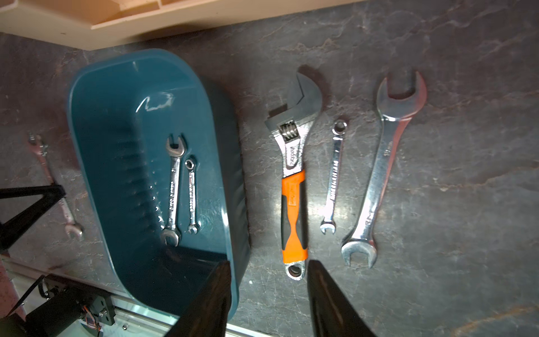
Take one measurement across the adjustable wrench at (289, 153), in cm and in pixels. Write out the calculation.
Physical size: about 15.8 cm
Opposite edges: (281, 241), (297, 73)
Size in the image = sqrt((297 - 281)^2 + (241 - 73)^2) = 169 px
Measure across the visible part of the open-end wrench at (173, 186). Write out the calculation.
Physical size: about 13.7 cm
Opposite edges: (170, 245), (175, 148)
Size in the image = sqrt((175 - 170)^2 + (245 - 148)^2) = 97 px
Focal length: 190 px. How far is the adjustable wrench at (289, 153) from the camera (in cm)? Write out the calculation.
Distance from the camera = focal length * physical size / size in the image = 190 * 15.8 / 169 = 17.8 cm
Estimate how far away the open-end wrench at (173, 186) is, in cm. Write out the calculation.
Distance from the camera = focal length * physical size / size in the image = 190 * 13.7 / 97 = 26.8 cm
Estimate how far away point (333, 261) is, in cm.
20.9
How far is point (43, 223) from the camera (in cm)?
38.9
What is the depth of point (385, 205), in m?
0.179
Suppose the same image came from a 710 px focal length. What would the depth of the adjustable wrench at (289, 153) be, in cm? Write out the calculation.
Distance from the camera = focal length * physical size / size in the image = 710 * 15.8 / 169 = 66.4 cm
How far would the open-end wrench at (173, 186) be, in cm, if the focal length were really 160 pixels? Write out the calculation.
Distance from the camera = focal length * physical size / size in the image = 160 * 13.7 / 97 = 22.6 cm
